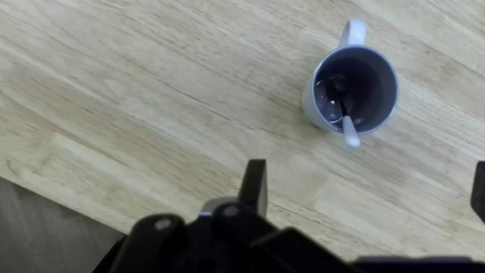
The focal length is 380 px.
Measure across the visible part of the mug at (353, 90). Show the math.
True span: about 8.8 cm
Opposite edges: (327, 129), (380, 53)
Apparent span = sqrt((380 - 327)^2 + (129 - 53)^2) = 93 px
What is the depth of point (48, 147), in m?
0.441
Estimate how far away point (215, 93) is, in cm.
46.5
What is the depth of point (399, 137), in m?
0.494
